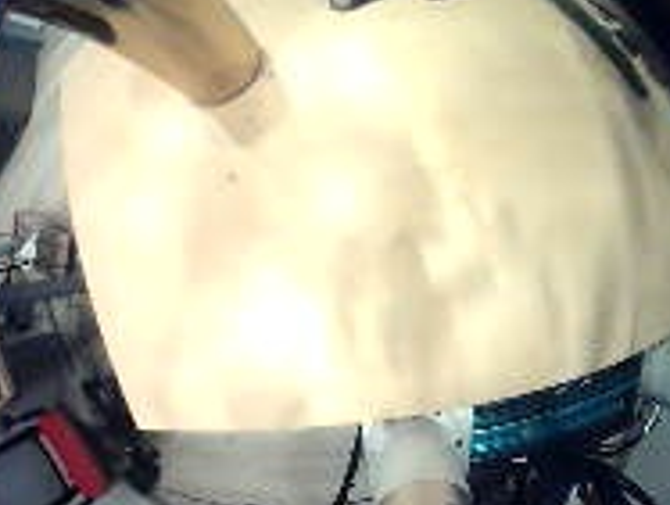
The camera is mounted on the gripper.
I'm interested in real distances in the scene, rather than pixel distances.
Distance from the spot at pixel (435, 395) to the spot at pixel (295, 406)?
156 millimetres
How far is the spot at pixel (453, 302) from me, looking through this camera?
260 millimetres
What's the depth to the spot at pixel (377, 245)?
270 millimetres
Camera distance of the spot at pixel (295, 406)?
272 millimetres
Is the spot at pixel (51, 248) located more distant from the camera compared to the spot at pixel (266, 331)? Answer yes or no.
yes
How far is the spot at pixel (395, 137) from me, looking through this camera?
271 millimetres
